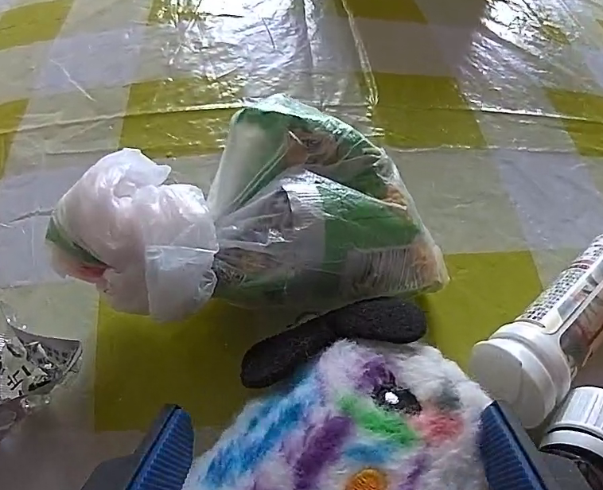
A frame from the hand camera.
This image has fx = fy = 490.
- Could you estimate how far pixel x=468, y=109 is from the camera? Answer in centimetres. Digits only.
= 23.4
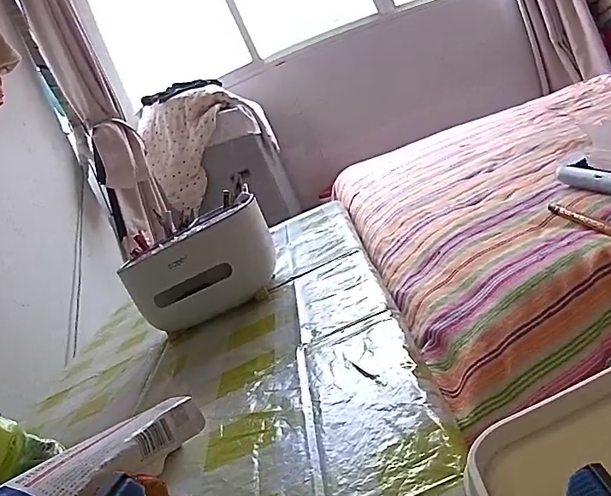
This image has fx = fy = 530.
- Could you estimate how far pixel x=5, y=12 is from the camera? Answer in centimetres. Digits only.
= 154.7
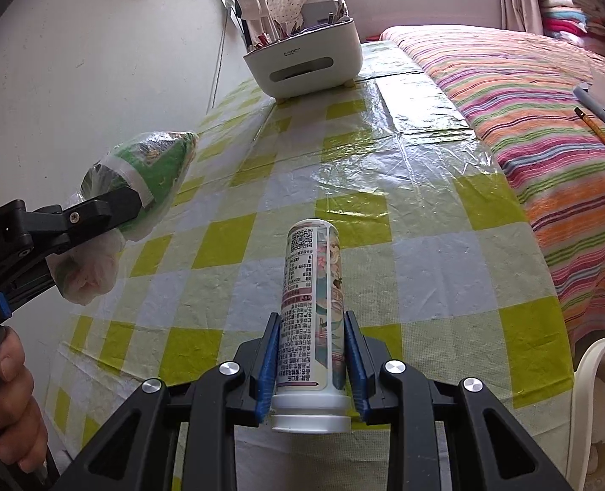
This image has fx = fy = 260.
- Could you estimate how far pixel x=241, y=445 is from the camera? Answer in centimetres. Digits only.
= 11.0
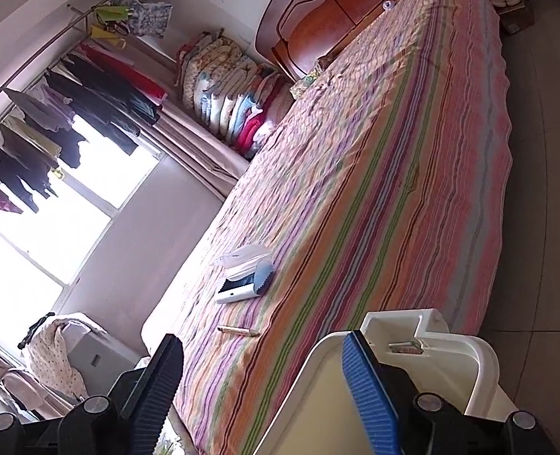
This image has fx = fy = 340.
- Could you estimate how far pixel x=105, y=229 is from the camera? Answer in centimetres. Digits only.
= 265.0
